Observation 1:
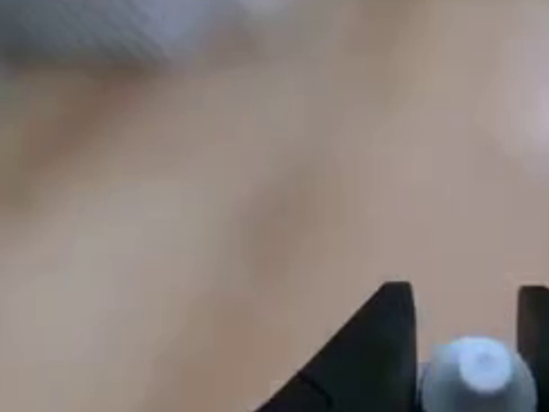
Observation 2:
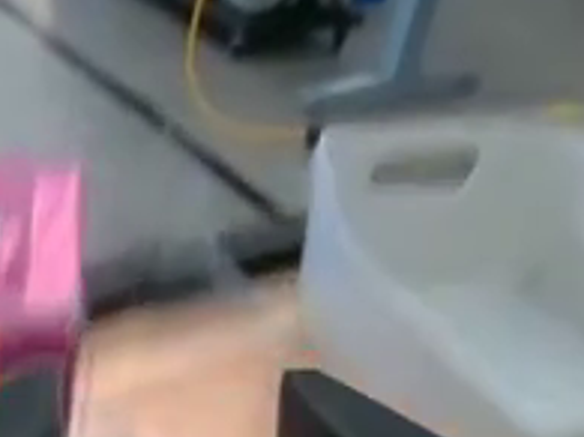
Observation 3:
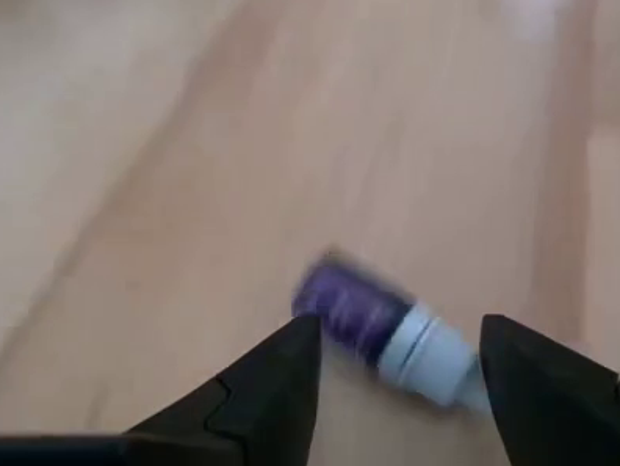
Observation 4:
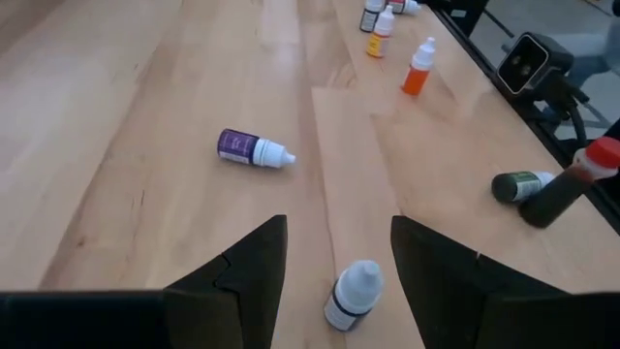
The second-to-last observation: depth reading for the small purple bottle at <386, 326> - 11.4cm
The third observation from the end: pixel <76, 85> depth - 274.4cm
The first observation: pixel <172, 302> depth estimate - 27.3cm
